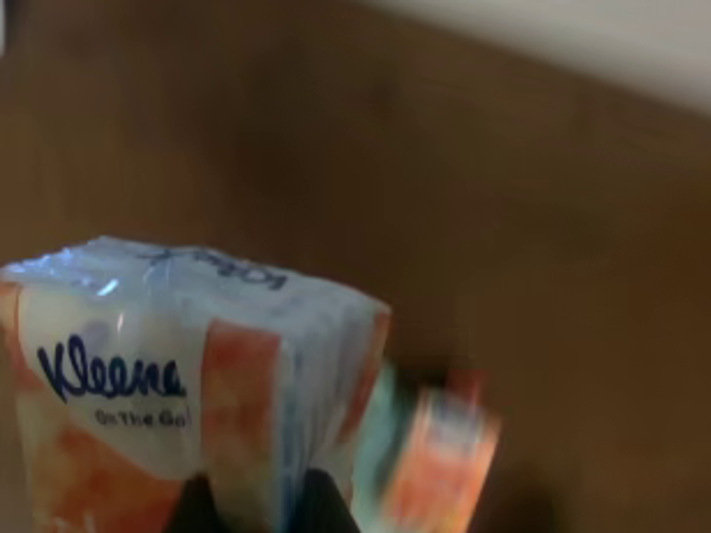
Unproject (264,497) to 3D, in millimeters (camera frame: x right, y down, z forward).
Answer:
(-11, 27, 86)

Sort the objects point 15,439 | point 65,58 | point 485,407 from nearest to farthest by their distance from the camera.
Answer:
point 15,439, point 65,58, point 485,407

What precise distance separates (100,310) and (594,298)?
0.556 m

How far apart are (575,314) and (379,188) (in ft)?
0.604

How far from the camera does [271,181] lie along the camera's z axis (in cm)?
50.7

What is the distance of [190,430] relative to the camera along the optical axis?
0.313ft

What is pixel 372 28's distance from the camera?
567mm

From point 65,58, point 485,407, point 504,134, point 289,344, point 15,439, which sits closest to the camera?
point 289,344

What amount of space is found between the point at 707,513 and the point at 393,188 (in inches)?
13.92

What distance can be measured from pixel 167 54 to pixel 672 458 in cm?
48.4

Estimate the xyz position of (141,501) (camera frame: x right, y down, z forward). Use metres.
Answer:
(-0.030, 0.033, 0.103)

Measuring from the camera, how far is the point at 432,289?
547mm

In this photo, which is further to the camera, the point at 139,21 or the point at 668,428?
the point at 668,428

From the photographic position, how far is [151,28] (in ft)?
1.605

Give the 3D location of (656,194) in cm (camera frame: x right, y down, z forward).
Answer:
(24.6, -5.9, 65.9)

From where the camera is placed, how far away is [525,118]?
0.613 m

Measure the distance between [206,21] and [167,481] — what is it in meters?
0.460

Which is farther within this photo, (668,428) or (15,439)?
(668,428)

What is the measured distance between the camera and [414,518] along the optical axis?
0.464 meters

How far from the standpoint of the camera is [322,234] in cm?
51.7

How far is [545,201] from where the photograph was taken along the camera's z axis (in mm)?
607

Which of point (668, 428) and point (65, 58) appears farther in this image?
point (668, 428)

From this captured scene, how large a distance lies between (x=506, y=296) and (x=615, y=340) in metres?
0.102
